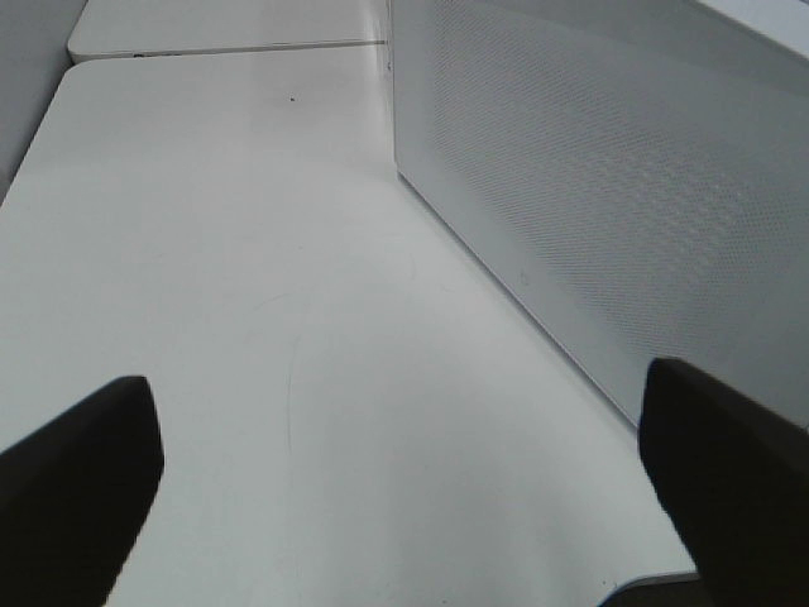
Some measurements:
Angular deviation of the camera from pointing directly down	38 deg
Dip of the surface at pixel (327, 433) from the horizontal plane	0 deg
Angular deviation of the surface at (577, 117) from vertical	1 deg
